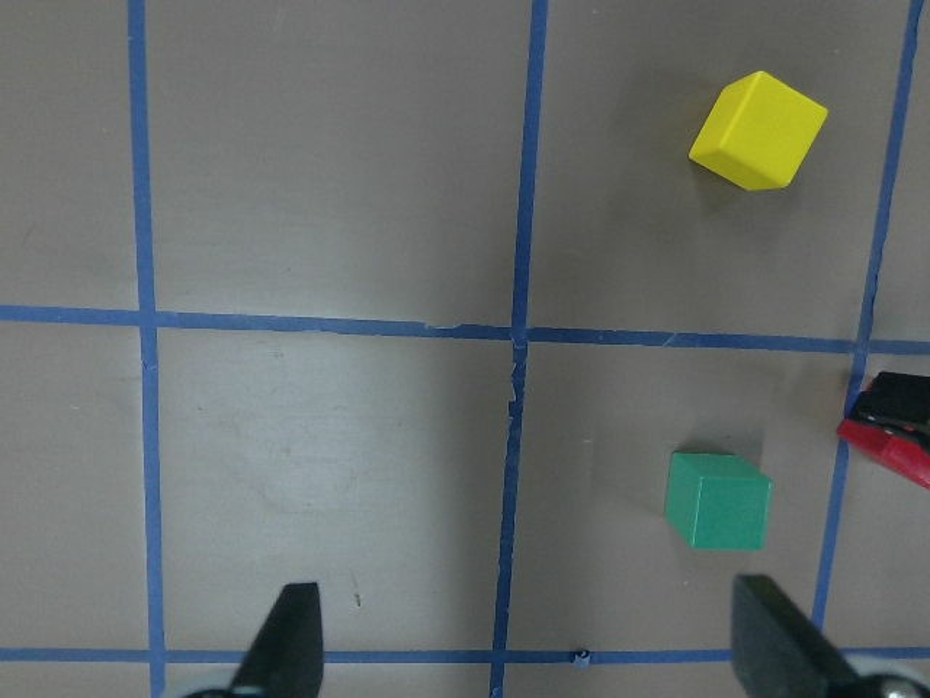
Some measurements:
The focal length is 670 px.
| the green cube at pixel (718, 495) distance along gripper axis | 10.4 inches. |
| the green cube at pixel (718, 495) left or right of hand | Right. |
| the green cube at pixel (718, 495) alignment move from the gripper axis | Right by 5.8 inches, then down by 2.5 inches. |
